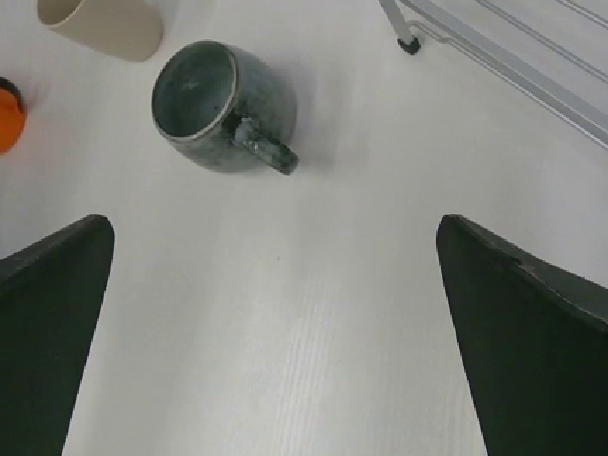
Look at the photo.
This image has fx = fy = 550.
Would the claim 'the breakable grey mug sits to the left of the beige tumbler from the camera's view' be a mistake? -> yes
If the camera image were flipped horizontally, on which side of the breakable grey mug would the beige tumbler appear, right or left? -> right
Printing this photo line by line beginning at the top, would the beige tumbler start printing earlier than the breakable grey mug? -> yes
